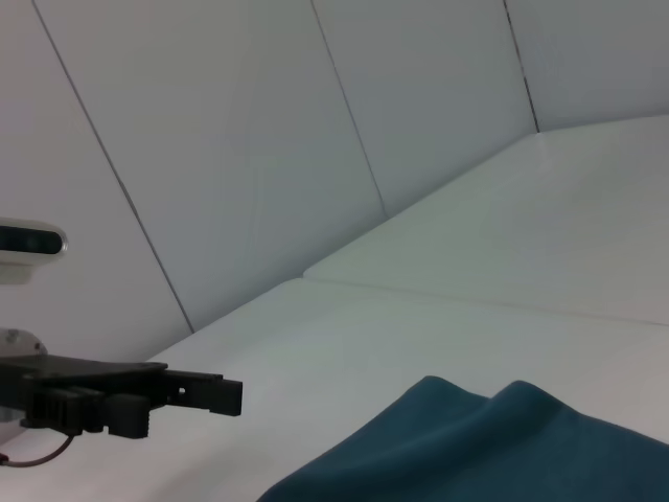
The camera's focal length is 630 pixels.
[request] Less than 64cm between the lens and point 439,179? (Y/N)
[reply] N
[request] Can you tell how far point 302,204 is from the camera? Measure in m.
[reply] 1.014m
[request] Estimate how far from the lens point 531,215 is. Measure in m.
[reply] 0.827m
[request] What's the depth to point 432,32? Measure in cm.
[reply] 109.8cm
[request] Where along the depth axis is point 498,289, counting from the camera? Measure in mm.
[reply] 661mm
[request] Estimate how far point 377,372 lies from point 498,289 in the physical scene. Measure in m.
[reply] 0.165m
